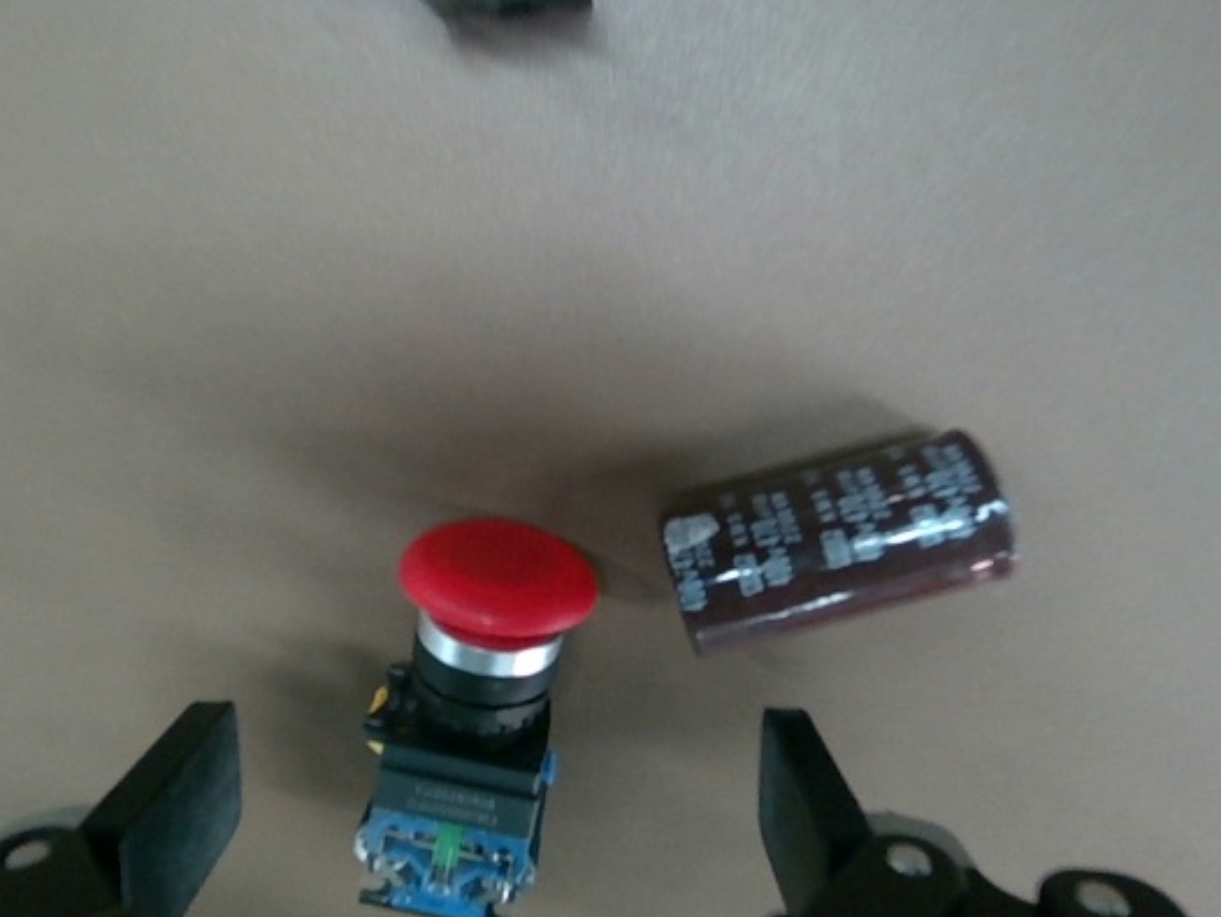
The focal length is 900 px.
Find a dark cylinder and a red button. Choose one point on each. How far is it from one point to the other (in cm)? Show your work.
Dark cylinder: pixel (822, 539), depth ≈ 16.3 cm
Red button: pixel (497, 581), depth ≈ 16.6 cm
Difference across the image ≈ 6.0 cm
Depth difference = 16.6 − 16.3 = 0.3 cm
Straight-line distance = √(difference across the image² + depth difference²) = √(6.0² + 0.3²) = 6.0 cm
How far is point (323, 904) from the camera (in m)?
0.214
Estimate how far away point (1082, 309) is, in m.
0.176
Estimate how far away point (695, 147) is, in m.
0.173
